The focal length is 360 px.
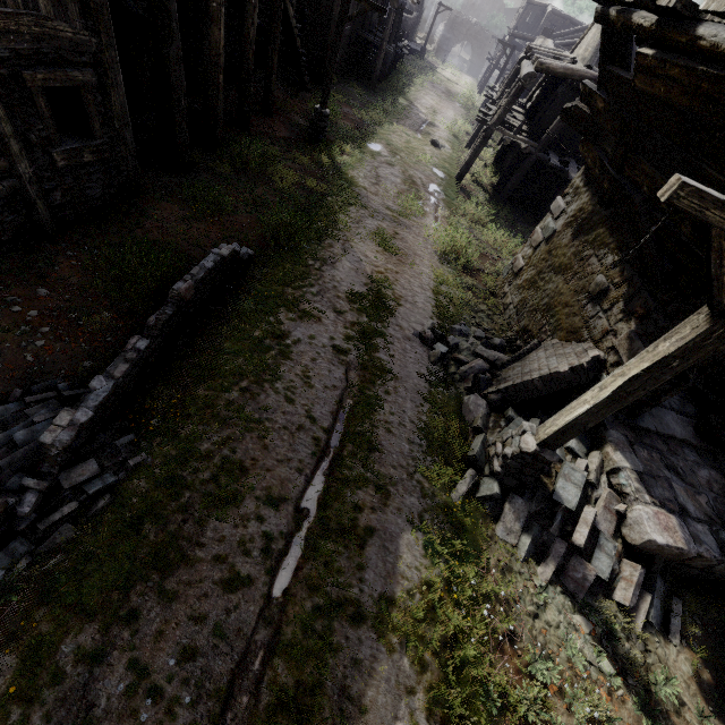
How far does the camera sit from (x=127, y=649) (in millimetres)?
3258

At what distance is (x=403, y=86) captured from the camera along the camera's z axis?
2620 cm

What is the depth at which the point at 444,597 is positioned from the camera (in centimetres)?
457

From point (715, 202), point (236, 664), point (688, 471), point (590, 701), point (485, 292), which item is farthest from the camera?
point (485, 292)

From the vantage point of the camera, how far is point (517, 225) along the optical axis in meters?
17.5

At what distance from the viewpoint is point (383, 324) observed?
26.4ft

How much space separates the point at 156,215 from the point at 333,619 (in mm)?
8536

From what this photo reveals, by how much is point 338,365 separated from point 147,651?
455 cm

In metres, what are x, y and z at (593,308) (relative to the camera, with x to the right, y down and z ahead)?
(4.65, -1.08, 7.30)

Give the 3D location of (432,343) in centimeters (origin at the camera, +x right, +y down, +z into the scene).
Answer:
(154, -41, 800)

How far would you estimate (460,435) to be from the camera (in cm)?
650

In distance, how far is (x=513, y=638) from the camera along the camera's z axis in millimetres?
4555

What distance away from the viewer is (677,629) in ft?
17.8

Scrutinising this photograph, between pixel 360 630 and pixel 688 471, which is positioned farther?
pixel 688 471

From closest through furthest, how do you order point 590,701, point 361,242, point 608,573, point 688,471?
point 590,701 < point 608,573 < point 688,471 < point 361,242

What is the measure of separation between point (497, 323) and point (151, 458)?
8.94 metres

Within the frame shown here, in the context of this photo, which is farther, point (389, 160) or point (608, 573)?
point (389, 160)

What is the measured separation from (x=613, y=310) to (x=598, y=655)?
5464 millimetres

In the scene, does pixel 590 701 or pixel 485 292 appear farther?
pixel 485 292

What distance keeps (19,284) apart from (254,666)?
20.9ft

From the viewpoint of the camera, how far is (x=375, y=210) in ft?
40.5

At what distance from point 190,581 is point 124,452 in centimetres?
176

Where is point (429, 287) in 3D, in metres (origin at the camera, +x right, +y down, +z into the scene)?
(1.83, -2.05, 9.84)
